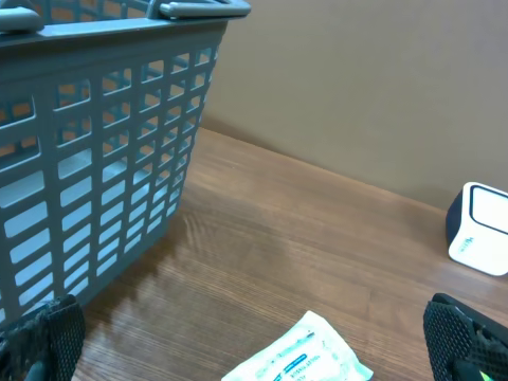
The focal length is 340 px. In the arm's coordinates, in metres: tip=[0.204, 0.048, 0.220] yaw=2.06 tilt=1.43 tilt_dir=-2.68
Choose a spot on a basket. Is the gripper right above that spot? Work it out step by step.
Basket: pixel (49, 107)
Where the gripper would land: below the picture
Error right in the picture: about -0.108 m
Error up in the picture: about 0.110 m
Picture right, in the arm's axes = (cos(yaw), sin(yaw)) = (cos(2.06), sin(2.06)) = (-0.470, 0.883)
Picture up, in the arm's axes = (-sin(yaw), cos(yaw)) = (-0.883, -0.470)
Move = error right * picture right + error up * picture up = -0.108 * (-0.470, 0.883) + 0.110 * (-0.883, -0.470) = (-0.046, -0.147) m
New position = tip + move = (0.204, 0.048) + (-0.046, -0.147) = (0.158, -0.099) m
Distance to move = sqrt((-0.046)^2 + (-0.147)^2) = 0.154 m
Lined up (within 0.02 m)? 0.154 >= 0.02, so no
